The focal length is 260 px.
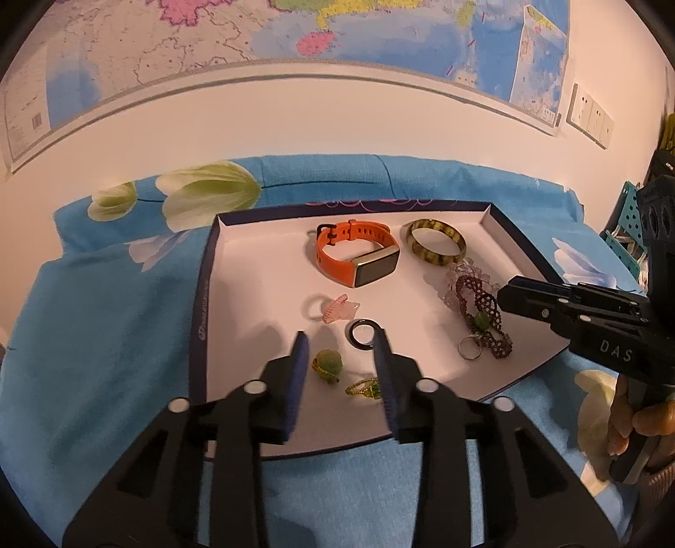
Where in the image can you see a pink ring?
(336, 308)

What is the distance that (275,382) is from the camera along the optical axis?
0.270 ft

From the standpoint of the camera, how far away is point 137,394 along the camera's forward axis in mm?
113

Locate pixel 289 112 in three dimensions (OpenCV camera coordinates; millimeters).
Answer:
(-54, -170, 237)

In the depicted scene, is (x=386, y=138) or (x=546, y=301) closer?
(x=546, y=301)

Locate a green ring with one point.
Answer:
(327, 363)

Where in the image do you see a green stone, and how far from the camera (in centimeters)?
[364, 387], 14.1 centimeters

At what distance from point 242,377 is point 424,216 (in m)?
0.223

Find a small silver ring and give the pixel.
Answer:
[469, 348]

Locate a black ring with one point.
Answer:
[363,333]

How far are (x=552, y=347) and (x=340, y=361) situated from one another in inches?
7.37

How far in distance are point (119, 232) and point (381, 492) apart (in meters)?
0.366

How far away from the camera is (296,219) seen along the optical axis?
0.223 metres

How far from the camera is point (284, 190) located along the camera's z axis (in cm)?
27.4

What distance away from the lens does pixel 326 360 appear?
142 millimetres

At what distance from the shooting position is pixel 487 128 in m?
0.285

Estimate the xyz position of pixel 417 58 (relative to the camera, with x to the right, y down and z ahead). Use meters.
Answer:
(0.087, -0.240, 0.209)

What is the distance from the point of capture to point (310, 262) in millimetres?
209

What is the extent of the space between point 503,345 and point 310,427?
14.6cm

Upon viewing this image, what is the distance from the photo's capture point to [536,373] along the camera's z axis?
148 millimetres

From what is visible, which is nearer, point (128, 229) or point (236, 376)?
point (236, 376)

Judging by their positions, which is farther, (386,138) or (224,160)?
(386,138)
